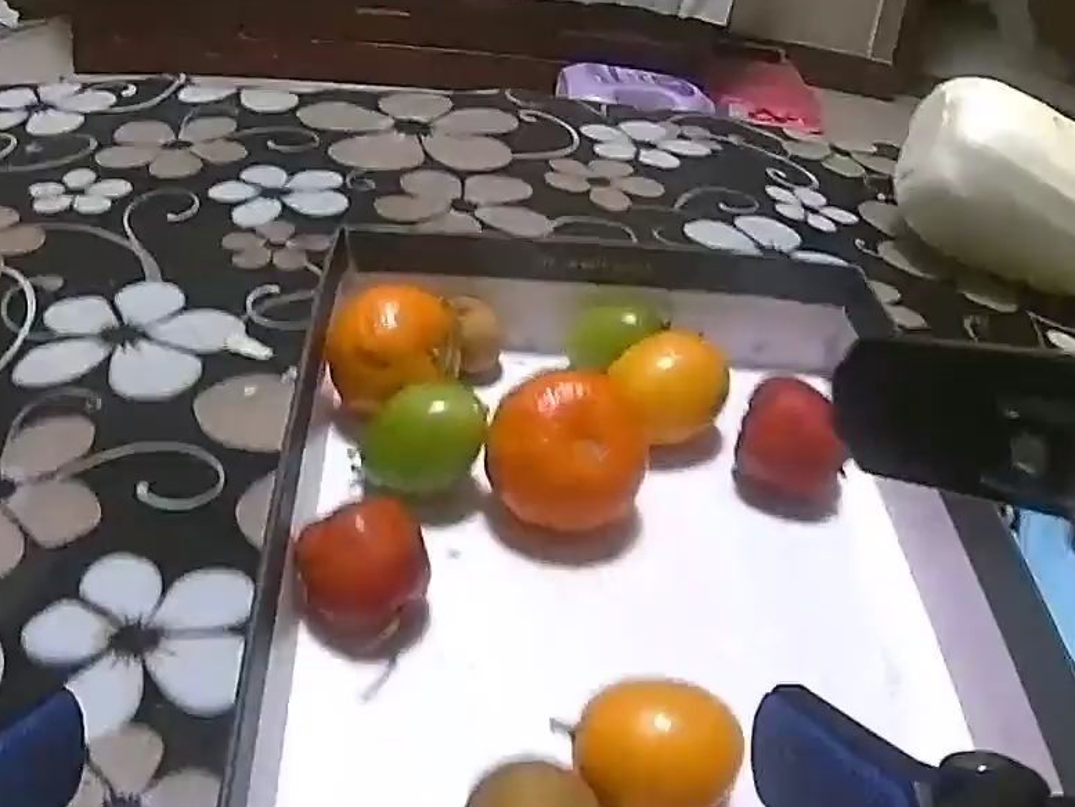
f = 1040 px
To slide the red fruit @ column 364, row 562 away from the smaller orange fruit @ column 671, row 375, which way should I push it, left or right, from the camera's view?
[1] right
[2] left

2

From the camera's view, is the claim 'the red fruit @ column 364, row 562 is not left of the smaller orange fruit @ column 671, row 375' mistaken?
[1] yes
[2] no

1

